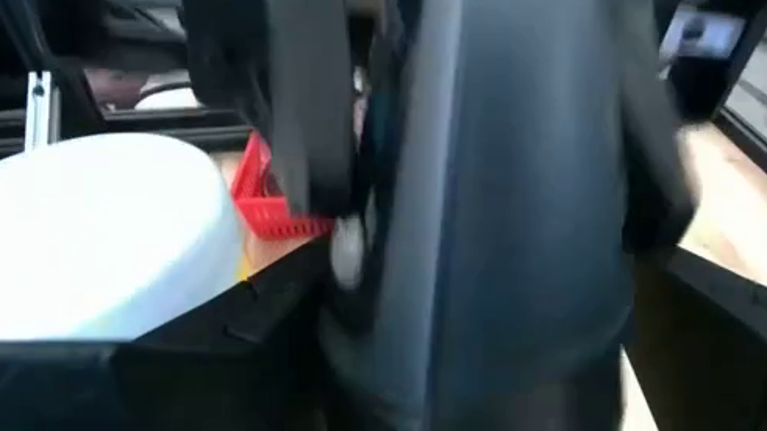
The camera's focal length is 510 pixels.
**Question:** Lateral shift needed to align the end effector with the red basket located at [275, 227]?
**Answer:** Left 15.0 centimeters

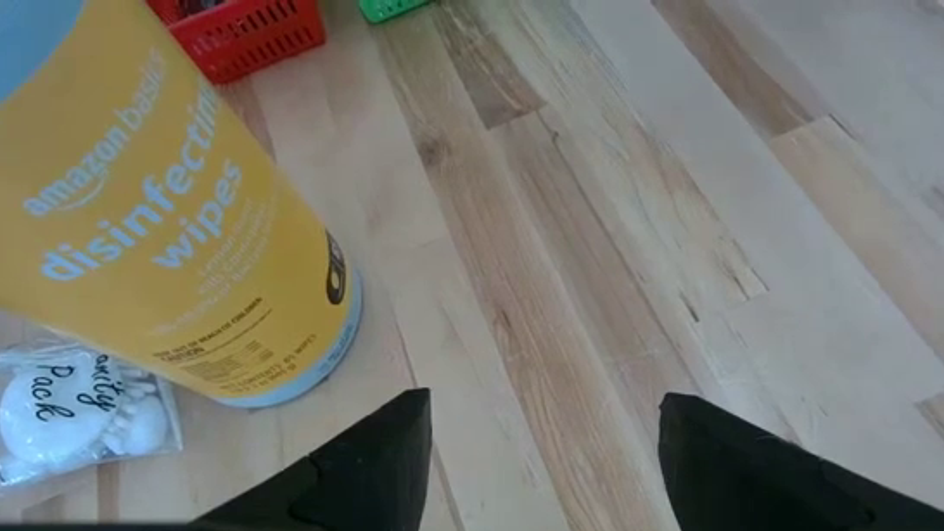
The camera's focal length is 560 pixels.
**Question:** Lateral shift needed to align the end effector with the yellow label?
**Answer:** Left 11.9 centimeters

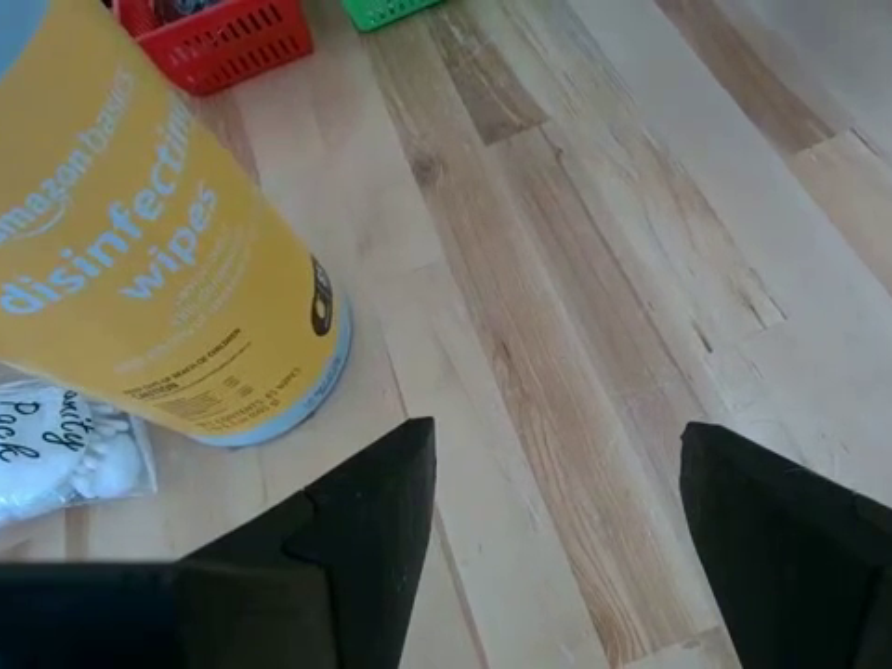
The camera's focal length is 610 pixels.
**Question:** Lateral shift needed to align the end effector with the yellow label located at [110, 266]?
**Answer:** Left 12.3 centimeters

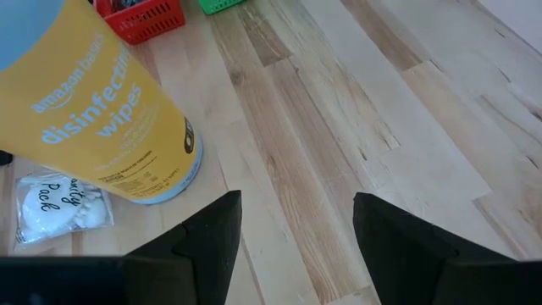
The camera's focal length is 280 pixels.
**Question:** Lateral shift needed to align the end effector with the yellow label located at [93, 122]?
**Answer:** Left 12.3 centimeters

